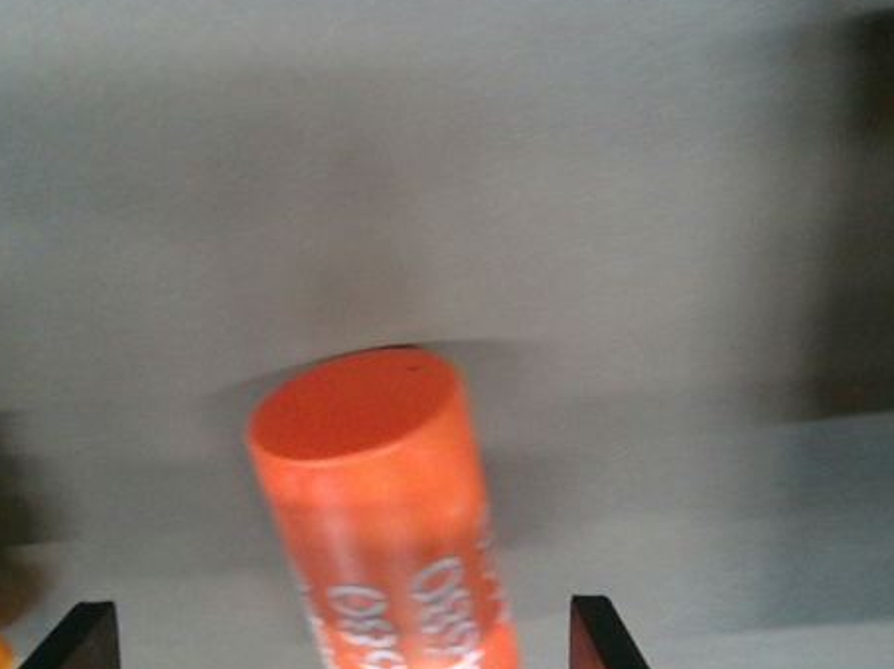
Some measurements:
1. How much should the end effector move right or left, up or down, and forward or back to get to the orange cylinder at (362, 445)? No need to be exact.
Right 0cm, up 4cm, back 2cm
